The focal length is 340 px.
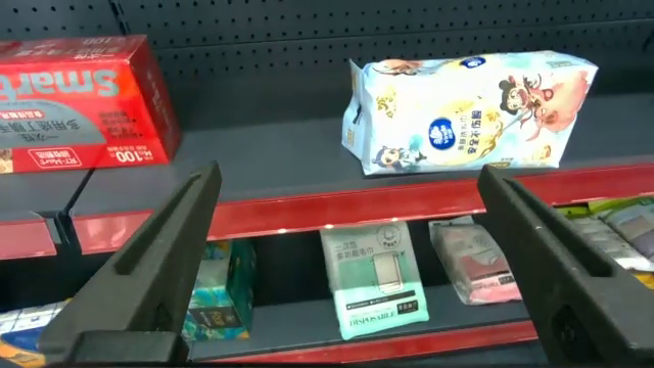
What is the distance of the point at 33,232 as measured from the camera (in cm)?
33.2

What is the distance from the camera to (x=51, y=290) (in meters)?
0.671

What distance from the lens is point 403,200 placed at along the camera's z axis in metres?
0.356

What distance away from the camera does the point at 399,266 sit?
0.660 meters

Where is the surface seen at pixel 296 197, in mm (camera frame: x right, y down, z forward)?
(-27, 7, 346)

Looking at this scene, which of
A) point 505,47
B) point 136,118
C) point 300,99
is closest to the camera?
point 136,118

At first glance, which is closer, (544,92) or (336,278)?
(544,92)

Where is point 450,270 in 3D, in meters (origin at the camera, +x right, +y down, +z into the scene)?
(0.276, 0.170, 0.722)

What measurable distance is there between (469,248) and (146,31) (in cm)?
72.8

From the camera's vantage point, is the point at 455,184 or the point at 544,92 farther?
the point at 455,184

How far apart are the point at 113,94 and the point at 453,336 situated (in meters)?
0.676

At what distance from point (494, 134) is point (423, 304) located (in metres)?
0.425

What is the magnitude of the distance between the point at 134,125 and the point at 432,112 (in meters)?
0.303

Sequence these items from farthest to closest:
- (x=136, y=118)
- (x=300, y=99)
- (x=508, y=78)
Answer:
(x=300, y=99), (x=136, y=118), (x=508, y=78)

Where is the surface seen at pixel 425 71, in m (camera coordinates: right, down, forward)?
(0.098, -0.115, 0.317)

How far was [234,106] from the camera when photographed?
1.558 feet

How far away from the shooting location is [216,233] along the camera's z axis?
349 mm

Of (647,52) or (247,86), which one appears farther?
(647,52)

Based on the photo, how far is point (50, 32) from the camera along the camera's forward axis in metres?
0.503

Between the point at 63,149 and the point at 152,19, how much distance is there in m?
0.246

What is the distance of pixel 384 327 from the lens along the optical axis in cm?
61.8

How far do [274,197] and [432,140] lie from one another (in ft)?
0.550

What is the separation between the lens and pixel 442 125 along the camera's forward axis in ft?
1.044
